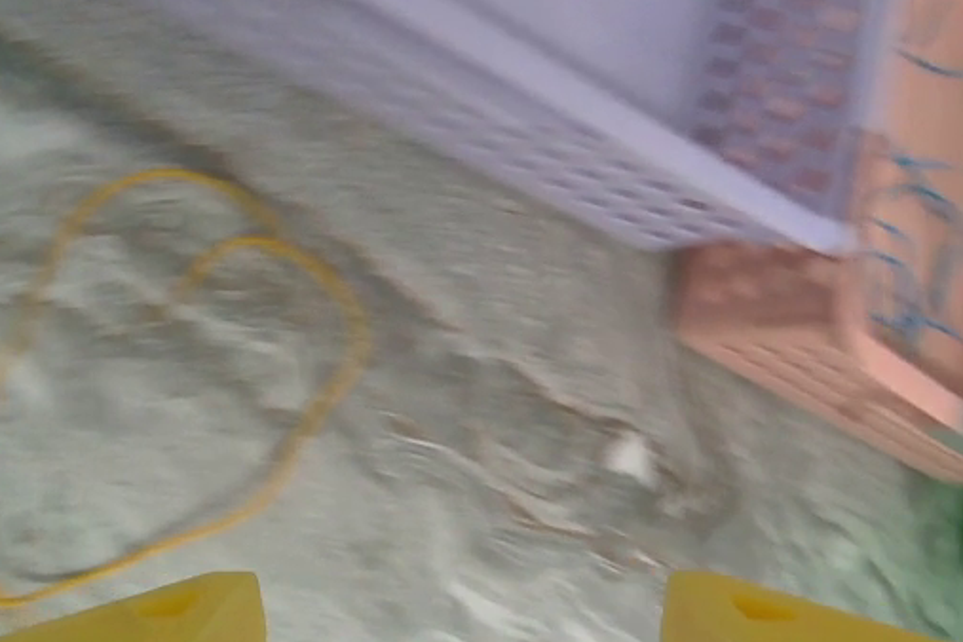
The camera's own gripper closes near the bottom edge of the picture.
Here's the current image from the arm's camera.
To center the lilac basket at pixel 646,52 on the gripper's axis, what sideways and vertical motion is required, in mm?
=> 72 mm right / 46 mm up.
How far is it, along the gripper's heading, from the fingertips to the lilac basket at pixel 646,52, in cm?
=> ~24.1 cm.
